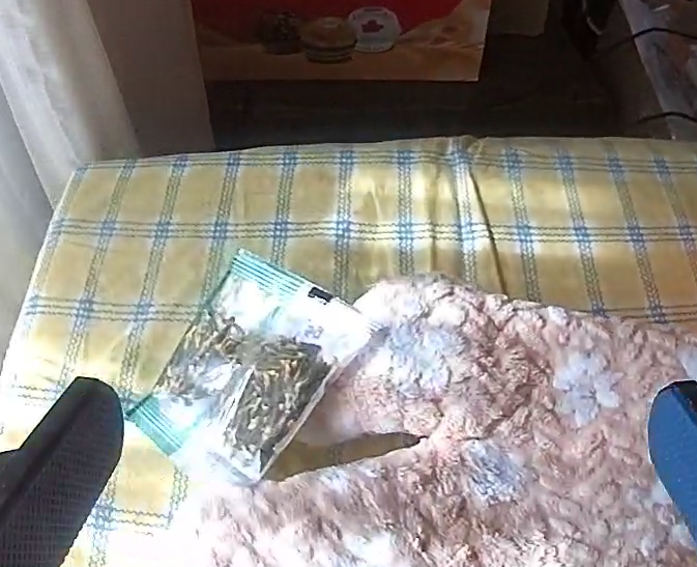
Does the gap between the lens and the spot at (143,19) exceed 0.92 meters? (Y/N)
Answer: N
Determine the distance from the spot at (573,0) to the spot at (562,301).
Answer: The spot at (573,0) and the spot at (562,301) sit about 71.9 centimeters from each other.
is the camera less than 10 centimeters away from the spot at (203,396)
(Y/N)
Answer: N
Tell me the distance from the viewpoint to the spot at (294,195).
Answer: From the viewpoint of this photo, the spot at (294,195) is 30.8 centimeters away.
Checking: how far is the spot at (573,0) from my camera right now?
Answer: In this image, the depth of the spot at (573,0) is roughly 81.6 centimeters.
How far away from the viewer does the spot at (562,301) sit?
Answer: The distance between the lens and the spot at (562,301) is 27.4 centimeters.
